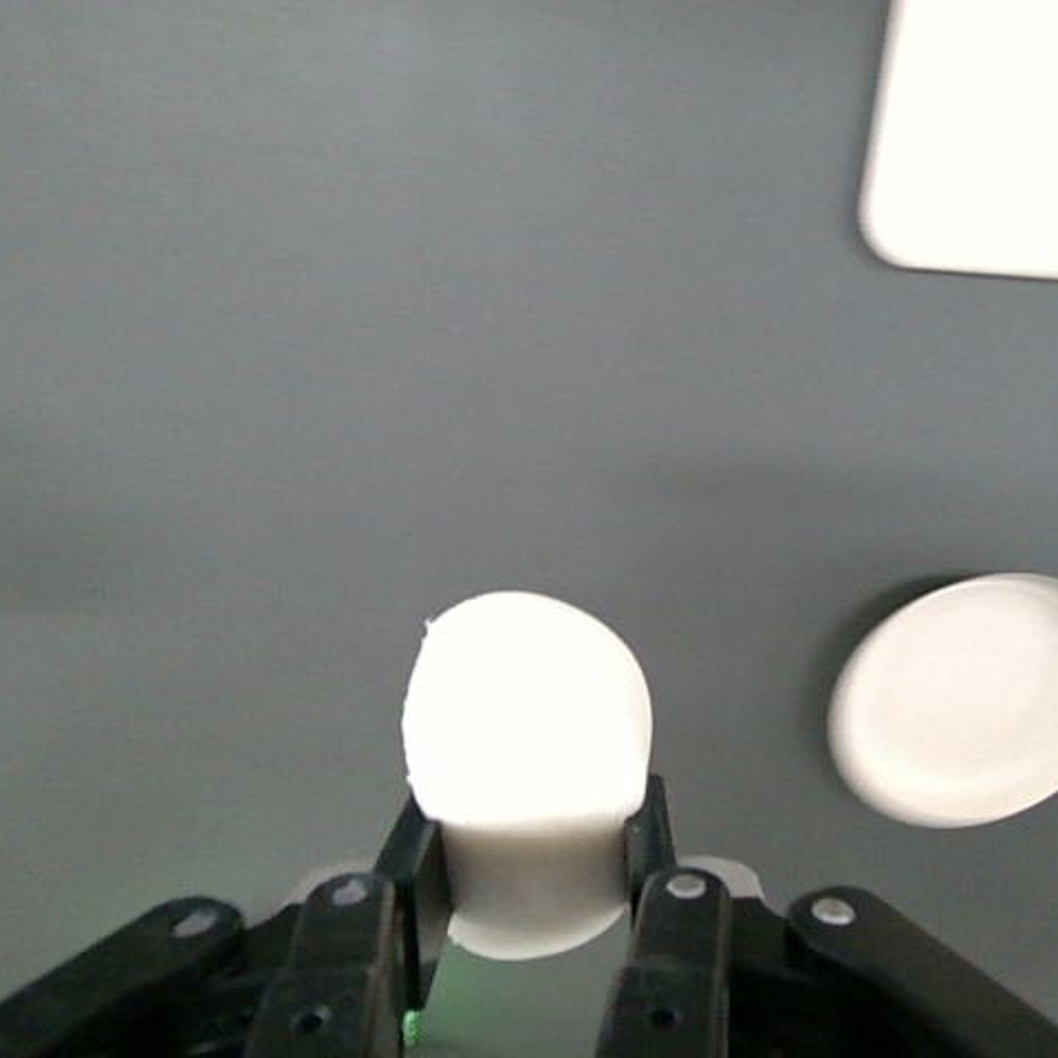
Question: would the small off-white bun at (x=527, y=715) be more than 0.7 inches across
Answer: yes

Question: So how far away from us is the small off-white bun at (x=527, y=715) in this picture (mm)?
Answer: 143 millimetres

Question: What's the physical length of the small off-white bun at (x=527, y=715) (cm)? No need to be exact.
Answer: 6 centimetres

